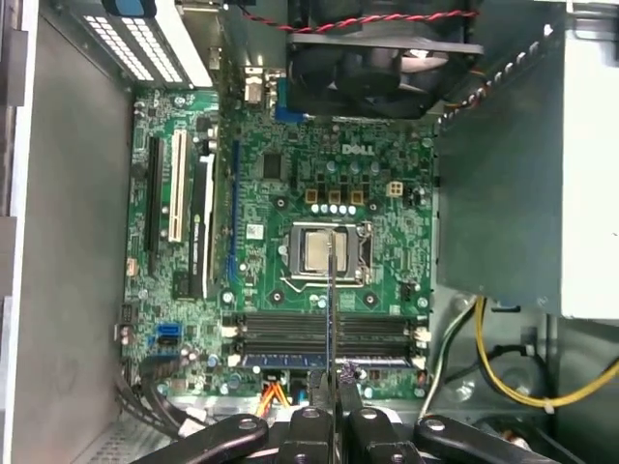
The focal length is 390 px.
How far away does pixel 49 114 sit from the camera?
0.684ft

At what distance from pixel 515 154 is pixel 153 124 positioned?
0.26m

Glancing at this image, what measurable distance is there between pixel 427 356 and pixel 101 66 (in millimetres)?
314

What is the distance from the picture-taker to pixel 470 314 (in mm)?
304

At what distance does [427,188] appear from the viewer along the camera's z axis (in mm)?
317

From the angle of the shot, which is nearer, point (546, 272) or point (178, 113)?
point (546, 272)

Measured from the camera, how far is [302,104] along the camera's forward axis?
24.8cm

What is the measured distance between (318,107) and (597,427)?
0.981ft

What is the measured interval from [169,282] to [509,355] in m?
0.29

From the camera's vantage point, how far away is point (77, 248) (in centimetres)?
24.0

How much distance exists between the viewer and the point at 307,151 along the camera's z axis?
31.3 cm

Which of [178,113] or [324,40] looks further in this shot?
[178,113]

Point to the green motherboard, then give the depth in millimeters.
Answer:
(290, 185), 311 millimeters

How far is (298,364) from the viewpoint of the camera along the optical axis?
0.28 metres

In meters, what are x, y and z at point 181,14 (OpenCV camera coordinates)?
(-0.069, -0.120, 0.205)

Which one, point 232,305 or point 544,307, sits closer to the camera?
point 544,307

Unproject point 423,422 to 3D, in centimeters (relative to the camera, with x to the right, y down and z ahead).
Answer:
(3.3, 5.4, 11.0)

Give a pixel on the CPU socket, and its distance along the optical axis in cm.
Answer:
(309, 250), 30.5 cm

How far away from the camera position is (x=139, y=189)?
11.92 inches
